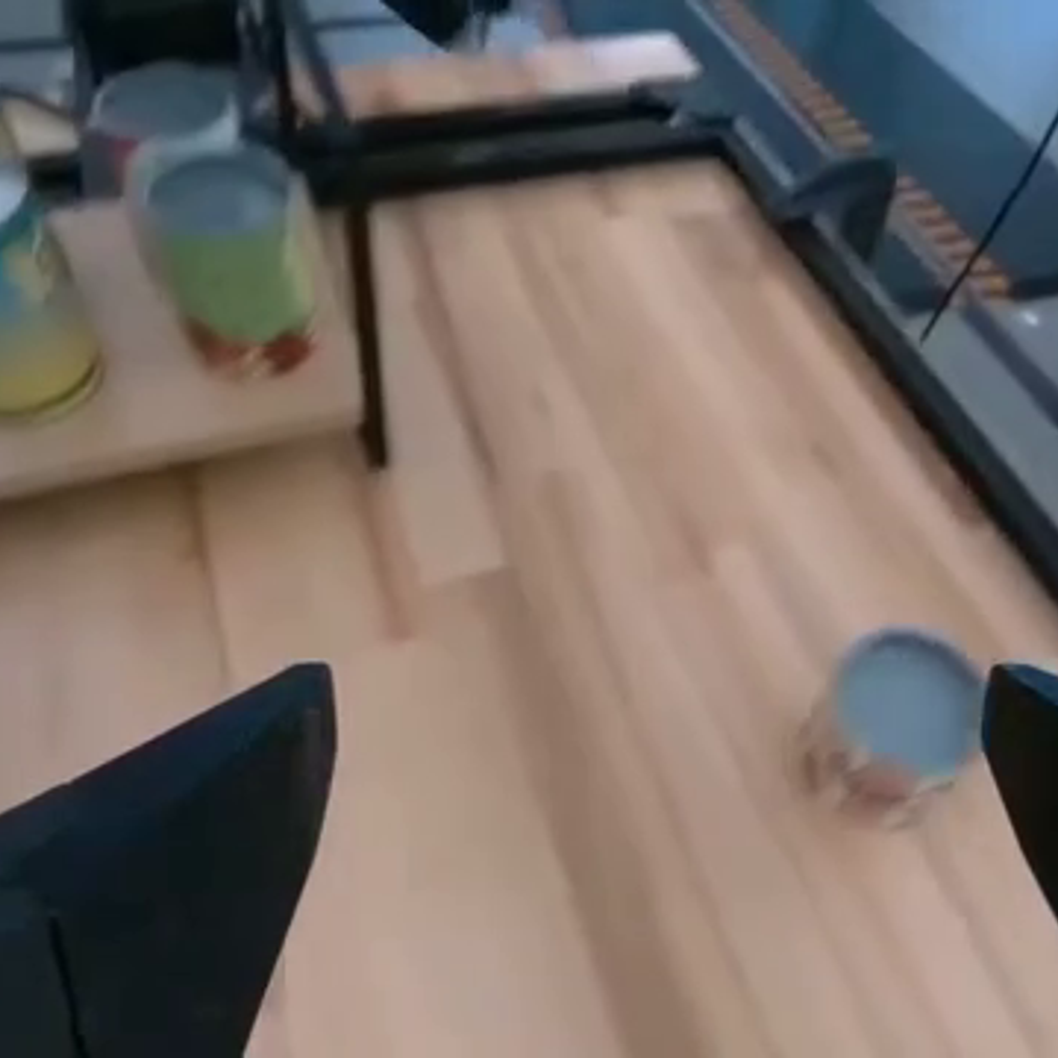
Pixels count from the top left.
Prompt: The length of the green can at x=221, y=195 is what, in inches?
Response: The true length of the green can at x=221, y=195, not its pixel size, is 3.9 inches.

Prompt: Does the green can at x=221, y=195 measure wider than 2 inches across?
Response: Yes

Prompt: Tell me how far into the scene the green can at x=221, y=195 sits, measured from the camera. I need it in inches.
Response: By my estimate, the green can at x=221, y=195 is 16.3 inches from the camera.

